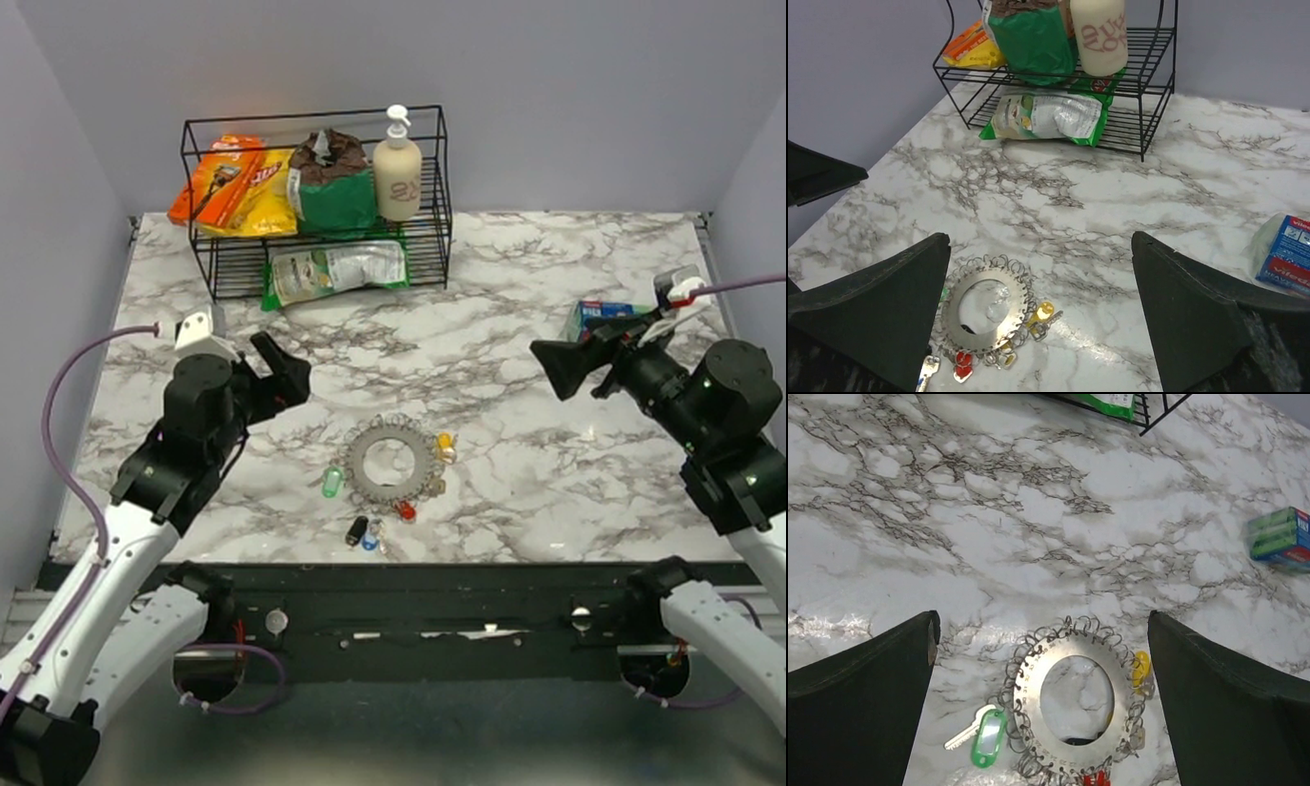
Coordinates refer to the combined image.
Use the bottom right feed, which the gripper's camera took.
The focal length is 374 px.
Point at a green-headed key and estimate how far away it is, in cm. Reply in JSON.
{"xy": [986, 734], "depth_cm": 32.9}
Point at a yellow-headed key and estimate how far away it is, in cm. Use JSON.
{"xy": [1140, 668], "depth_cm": 42.4}
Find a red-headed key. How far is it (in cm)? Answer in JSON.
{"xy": [1094, 782], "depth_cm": 36.3}
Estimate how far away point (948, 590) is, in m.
0.342
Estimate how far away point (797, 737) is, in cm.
7.0
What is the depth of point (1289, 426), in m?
0.749
